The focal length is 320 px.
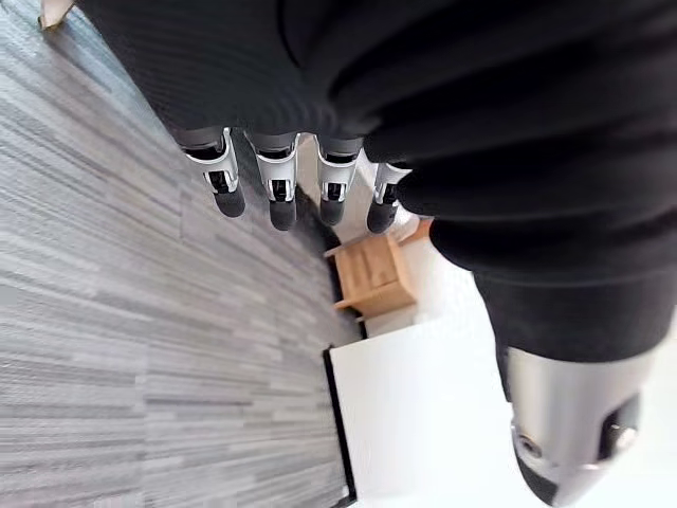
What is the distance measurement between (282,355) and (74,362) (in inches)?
23.03

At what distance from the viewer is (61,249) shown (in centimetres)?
63.4

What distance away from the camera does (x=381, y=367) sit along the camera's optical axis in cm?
144.9

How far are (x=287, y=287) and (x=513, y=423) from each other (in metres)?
1.18

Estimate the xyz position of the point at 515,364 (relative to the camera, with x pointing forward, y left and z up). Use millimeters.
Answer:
(86, -45, -27)

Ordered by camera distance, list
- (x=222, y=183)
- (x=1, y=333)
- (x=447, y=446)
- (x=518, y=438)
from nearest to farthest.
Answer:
(x=518, y=438) → (x=222, y=183) → (x=1, y=333) → (x=447, y=446)

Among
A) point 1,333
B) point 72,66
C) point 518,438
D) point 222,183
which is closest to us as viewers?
point 518,438

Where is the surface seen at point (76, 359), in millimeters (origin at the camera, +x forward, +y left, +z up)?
(599, 505, -179)

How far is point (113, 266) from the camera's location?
71.0 centimetres

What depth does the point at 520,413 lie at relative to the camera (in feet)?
0.31

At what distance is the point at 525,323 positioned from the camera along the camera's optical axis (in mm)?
73

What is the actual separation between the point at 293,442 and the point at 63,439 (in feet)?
2.02

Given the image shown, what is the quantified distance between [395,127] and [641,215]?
0.04 meters

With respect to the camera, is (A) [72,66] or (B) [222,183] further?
(A) [72,66]

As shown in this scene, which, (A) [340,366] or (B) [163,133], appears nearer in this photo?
(B) [163,133]

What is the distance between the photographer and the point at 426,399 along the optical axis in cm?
131.5

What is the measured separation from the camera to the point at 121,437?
61.8cm

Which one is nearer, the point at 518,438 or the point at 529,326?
the point at 529,326

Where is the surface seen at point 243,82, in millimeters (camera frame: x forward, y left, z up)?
(65, 21, 37)

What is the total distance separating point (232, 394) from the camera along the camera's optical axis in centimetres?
86.9

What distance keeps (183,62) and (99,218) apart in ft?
2.75

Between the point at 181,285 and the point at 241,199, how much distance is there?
778 millimetres

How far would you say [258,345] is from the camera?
3.312 feet
